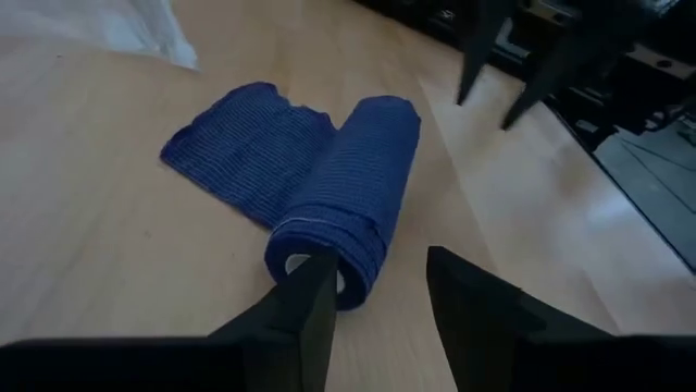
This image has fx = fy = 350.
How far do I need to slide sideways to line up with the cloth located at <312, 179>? left by 2.4cm
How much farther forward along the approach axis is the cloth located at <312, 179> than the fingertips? 3.0cm
